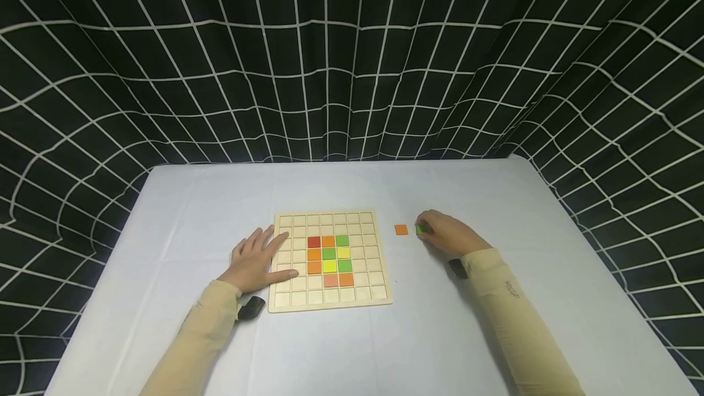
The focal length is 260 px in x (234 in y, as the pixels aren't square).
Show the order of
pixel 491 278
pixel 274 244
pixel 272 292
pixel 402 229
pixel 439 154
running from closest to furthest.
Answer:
pixel 491 278 < pixel 272 292 < pixel 274 244 < pixel 402 229 < pixel 439 154

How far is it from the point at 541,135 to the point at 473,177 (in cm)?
22.8

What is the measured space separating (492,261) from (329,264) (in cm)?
28.6

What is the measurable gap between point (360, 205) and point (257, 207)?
232 mm

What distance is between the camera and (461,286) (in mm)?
497

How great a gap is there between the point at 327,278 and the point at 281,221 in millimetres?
167

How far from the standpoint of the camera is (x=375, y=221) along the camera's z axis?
581 mm

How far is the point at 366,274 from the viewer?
0.50 meters

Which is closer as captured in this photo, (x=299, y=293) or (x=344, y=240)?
(x=299, y=293)

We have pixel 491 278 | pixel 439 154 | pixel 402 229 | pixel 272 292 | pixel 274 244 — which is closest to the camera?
pixel 491 278

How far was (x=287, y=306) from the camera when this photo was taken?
0.46m

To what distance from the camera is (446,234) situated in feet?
1.55

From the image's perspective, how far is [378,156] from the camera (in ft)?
2.31

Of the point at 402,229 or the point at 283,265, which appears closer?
the point at 283,265

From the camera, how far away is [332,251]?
1.729 ft

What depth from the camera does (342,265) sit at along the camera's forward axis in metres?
0.51

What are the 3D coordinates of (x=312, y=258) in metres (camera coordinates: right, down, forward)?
(-0.066, 0.133, 0.519)

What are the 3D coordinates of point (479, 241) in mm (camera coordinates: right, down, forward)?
(230, 83, 451)

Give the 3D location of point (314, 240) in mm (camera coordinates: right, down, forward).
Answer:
(-66, 97, 542)

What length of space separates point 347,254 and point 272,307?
171 mm

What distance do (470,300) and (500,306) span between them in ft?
0.29

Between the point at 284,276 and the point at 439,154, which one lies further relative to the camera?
the point at 439,154

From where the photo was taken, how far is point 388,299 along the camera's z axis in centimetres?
48.2
